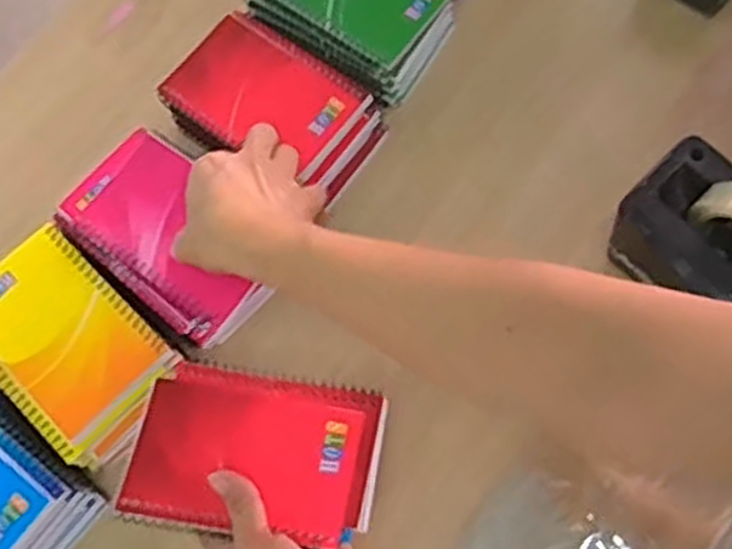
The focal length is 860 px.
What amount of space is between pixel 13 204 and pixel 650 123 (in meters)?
0.510

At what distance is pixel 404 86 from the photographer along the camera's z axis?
66.5cm

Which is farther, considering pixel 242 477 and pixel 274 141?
pixel 274 141

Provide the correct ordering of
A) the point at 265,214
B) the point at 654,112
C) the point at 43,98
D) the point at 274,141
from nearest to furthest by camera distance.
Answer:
the point at 265,214, the point at 274,141, the point at 654,112, the point at 43,98

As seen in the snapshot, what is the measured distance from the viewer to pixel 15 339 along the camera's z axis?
600 millimetres

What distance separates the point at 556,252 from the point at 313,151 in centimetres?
18.9

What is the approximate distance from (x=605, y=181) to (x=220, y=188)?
285mm

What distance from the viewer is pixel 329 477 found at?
1.737 ft

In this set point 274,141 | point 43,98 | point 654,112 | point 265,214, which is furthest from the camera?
point 43,98

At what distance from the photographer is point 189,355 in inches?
24.65

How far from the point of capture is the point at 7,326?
0.603 m

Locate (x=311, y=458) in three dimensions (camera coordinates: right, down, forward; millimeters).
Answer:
(-32, 110, 534)

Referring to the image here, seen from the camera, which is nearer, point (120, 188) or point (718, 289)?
point (718, 289)

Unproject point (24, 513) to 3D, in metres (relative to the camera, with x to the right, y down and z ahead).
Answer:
(-0.209, 0.147, 0.573)

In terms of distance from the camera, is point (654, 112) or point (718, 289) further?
point (654, 112)

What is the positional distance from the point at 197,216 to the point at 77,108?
0.936 feet

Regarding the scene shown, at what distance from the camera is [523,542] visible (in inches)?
22.46

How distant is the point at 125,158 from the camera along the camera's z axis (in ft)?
2.068

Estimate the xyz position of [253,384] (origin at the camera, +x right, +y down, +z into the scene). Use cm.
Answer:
(-6.8, 6.7, 55.0)

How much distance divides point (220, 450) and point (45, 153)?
0.336 m

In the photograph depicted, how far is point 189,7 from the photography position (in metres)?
0.751

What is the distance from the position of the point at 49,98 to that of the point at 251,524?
0.431 m

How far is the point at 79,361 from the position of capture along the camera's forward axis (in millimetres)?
591
